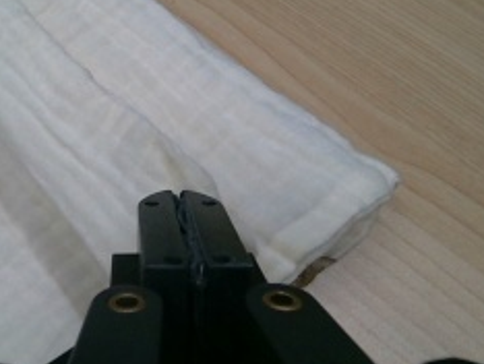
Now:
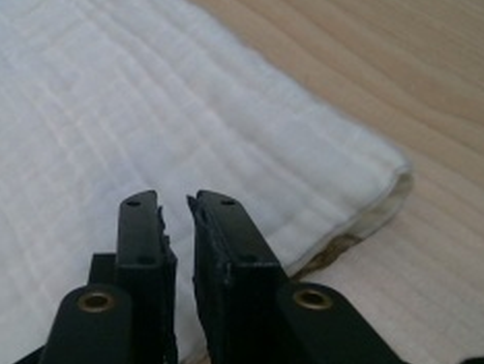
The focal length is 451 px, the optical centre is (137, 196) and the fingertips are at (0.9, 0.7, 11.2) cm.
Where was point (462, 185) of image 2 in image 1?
[409, 226]
